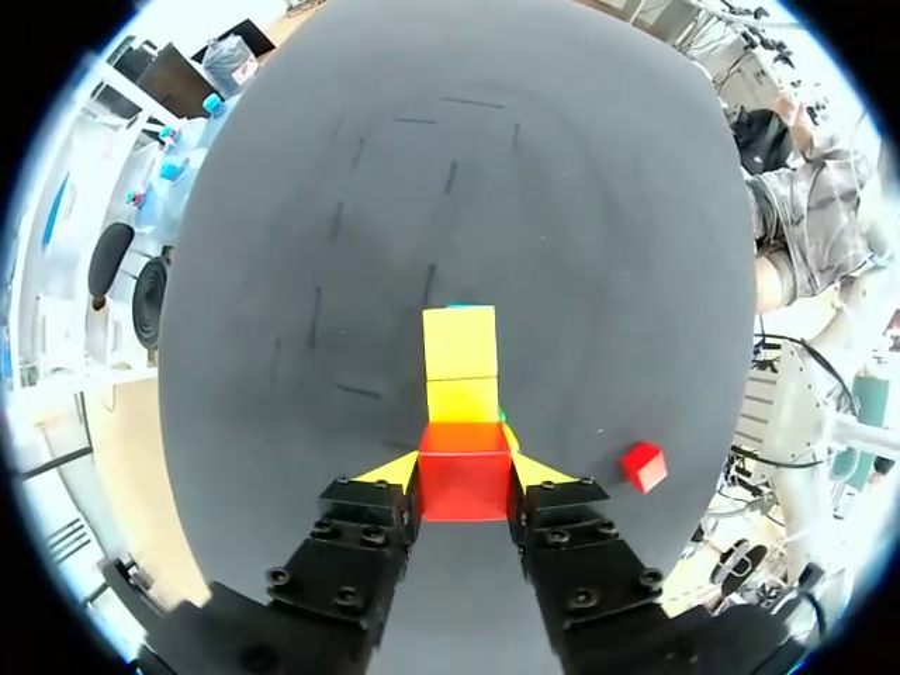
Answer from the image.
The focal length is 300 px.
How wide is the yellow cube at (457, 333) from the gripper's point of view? 30mm
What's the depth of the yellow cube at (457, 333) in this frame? 125mm
